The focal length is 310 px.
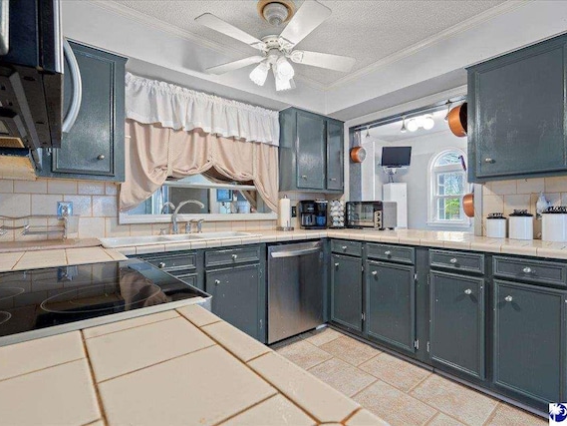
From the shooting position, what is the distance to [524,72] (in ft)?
6.37

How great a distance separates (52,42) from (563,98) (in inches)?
96.6

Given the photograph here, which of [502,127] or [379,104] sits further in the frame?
[379,104]

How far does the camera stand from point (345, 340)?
2.68 metres

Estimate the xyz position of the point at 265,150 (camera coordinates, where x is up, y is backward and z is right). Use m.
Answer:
(0.64, -3.17, -0.18)

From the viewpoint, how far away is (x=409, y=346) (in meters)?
2.26

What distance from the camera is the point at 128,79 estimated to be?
234cm

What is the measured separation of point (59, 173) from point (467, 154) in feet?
9.19

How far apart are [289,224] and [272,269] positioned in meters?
0.73

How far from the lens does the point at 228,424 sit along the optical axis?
0.35 meters

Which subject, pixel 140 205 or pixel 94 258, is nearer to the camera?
pixel 94 258

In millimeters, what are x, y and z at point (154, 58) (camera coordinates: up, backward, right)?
(1118, -2272, -926)

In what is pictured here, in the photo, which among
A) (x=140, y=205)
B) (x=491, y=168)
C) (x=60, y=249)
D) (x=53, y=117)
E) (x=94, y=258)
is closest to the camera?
(x=53, y=117)

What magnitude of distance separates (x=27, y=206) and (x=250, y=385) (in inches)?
93.4

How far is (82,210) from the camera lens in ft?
7.52

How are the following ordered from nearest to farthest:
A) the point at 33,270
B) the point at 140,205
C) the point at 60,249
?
the point at 33,270 < the point at 60,249 < the point at 140,205

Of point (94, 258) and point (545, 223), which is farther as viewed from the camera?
point (545, 223)

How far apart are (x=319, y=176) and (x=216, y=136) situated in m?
1.16

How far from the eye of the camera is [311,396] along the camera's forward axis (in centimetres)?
39

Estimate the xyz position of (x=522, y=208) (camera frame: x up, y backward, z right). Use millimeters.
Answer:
(37, -2217, 1783)

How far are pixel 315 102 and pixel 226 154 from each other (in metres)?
1.17

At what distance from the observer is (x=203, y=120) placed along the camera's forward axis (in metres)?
2.71

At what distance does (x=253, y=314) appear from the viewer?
2.44 m
